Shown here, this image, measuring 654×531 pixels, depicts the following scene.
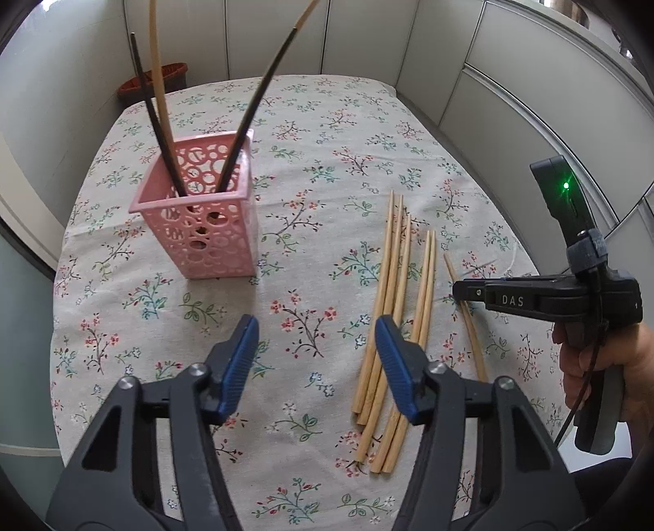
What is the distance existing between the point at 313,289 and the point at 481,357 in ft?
0.569

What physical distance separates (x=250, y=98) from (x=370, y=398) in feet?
1.533

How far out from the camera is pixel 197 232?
0.500 feet

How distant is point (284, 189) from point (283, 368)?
18.3cm

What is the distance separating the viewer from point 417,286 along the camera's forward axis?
22.1cm

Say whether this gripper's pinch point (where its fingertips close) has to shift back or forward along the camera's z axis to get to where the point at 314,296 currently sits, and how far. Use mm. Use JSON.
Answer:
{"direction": "forward", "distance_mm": 79}

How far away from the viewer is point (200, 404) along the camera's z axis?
0.060 metres

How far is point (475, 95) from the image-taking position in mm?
599

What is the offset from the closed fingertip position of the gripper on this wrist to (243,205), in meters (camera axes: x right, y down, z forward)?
(-0.043, -0.066, 0.014)

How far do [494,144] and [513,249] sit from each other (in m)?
0.598

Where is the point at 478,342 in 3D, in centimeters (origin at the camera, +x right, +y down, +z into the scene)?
(15.6, 8.1, 19.3)

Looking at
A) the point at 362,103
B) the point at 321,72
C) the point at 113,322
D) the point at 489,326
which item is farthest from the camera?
the point at 321,72

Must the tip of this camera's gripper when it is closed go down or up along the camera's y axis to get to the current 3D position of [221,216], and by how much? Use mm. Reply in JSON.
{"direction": "up", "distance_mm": 60}

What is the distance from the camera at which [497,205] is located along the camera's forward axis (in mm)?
672

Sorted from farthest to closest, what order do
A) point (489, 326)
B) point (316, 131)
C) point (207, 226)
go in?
1. point (316, 131)
2. point (489, 326)
3. point (207, 226)

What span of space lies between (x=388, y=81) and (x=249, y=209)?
1.238m

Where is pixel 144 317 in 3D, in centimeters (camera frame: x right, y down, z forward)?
(-15.1, 5.3, 18.1)

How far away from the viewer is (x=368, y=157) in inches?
12.30

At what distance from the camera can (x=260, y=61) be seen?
0.775 metres

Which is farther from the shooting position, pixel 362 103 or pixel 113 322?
pixel 362 103

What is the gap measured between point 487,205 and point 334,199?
224 mm

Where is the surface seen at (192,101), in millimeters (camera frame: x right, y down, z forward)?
(-230, -292, 361)

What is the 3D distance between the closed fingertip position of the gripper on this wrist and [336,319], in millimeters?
74

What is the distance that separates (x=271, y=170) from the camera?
0.922 feet

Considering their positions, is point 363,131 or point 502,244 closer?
point 502,244

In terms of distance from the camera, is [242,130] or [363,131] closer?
[242,130]

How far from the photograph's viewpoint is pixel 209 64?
714 millimetres
